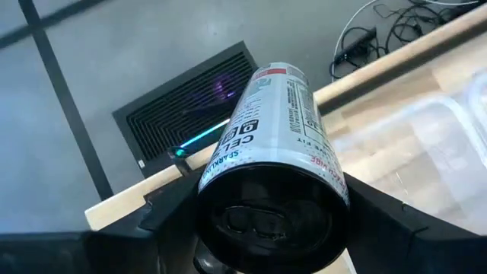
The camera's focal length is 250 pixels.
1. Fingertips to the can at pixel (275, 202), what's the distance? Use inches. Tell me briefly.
The distance separating the can at pixel (275, 202) from the fingertips is 1 inch.
